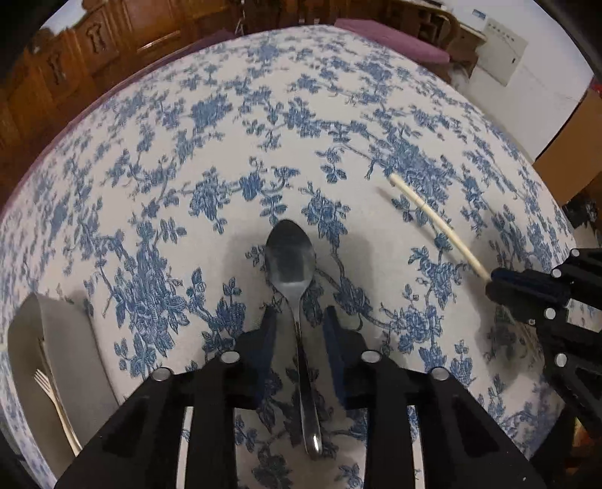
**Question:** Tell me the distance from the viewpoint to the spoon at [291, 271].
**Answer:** 13.0 cm.

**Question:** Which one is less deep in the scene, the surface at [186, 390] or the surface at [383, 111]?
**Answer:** The surface at [186, 390] is nearer the lens.

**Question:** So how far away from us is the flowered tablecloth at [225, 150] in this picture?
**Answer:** Looks like 17.5 cm.

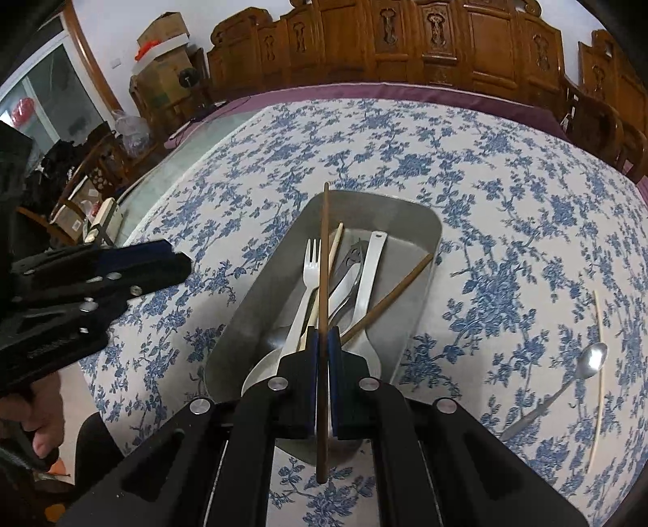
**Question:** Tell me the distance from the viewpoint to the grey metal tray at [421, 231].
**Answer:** 21.4 cm.

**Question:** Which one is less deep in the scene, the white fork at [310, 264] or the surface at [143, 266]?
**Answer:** The surface at [143, 266] is nearer the lens.

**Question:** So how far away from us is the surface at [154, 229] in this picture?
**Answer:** Looks like 38.8 cm.

